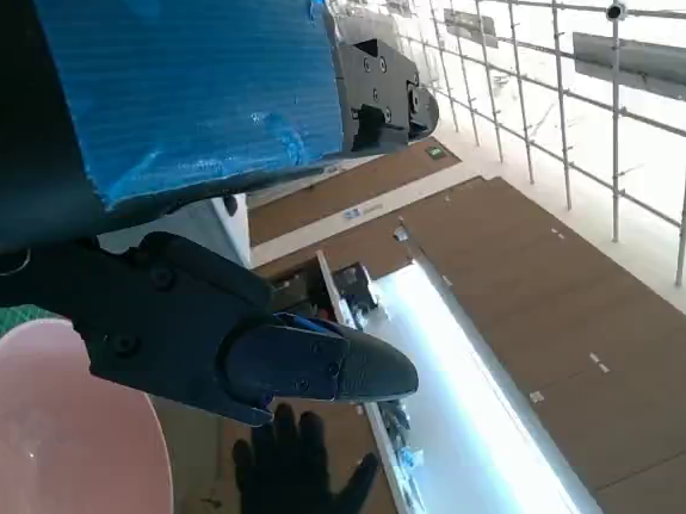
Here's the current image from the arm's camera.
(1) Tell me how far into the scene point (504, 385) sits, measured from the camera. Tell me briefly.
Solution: About 2.14 meters.
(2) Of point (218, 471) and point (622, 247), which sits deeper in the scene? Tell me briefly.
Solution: Point (622, 247), by depth.
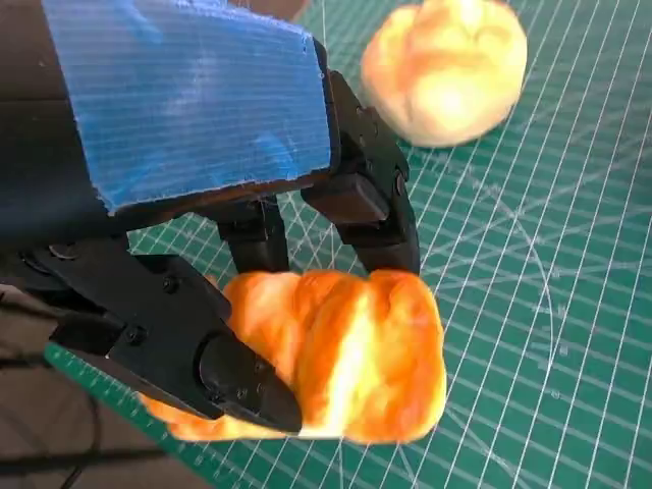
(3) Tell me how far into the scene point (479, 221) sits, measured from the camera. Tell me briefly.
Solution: About 0.18 meters.
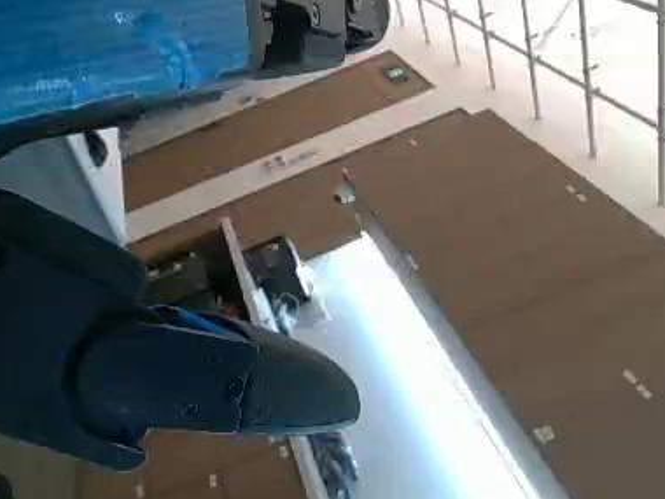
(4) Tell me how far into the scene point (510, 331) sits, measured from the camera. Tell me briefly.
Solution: About 2.44 meters.
